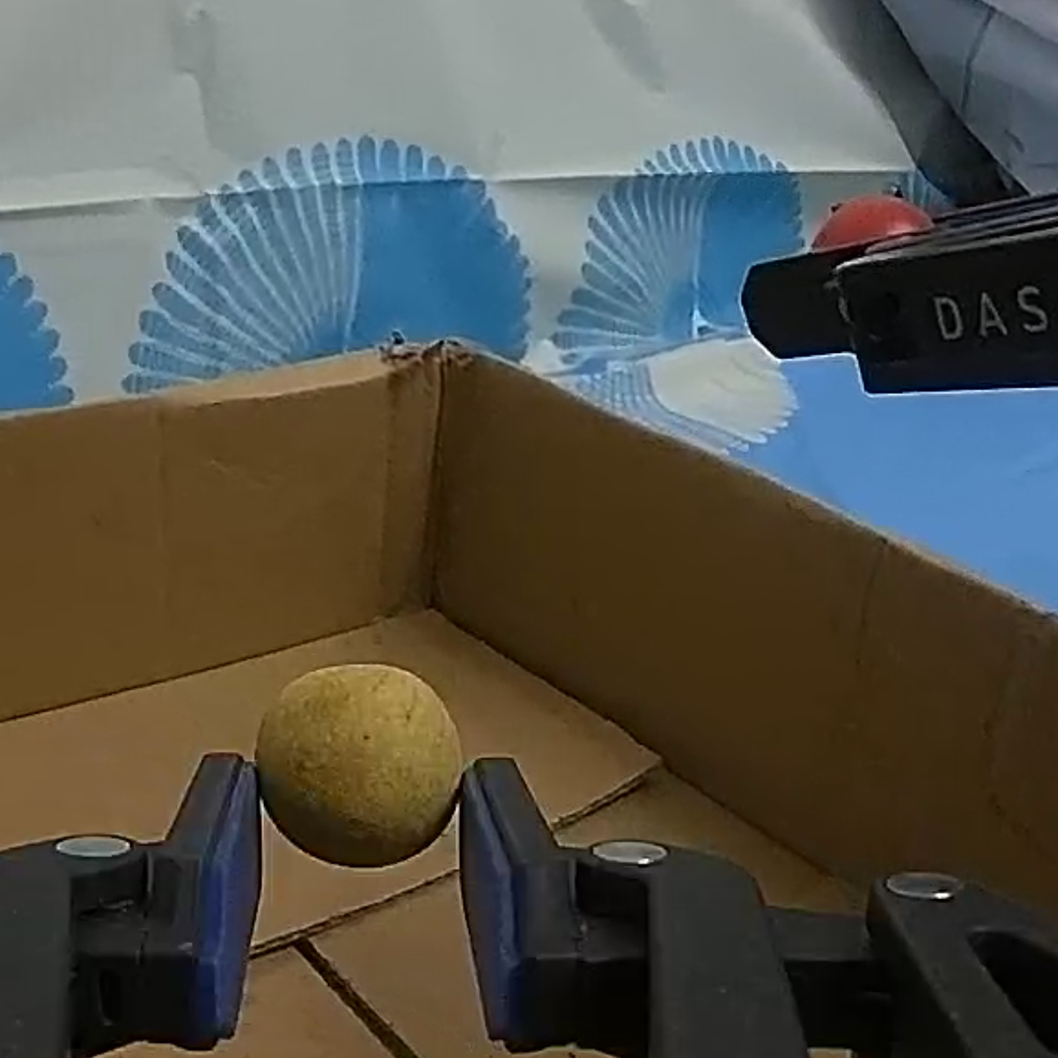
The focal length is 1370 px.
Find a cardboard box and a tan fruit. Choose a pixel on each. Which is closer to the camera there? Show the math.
Cardboard box: at (864, 630), depth ≈ 35.3 cm
Tan fruit: at (361, 767), depth ≈ 14.6 cm
Comparison: 14.6 < 35.3
Closer: tan fruit
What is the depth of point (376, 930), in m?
0.353
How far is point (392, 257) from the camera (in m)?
0.775
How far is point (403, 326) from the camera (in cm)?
78.3
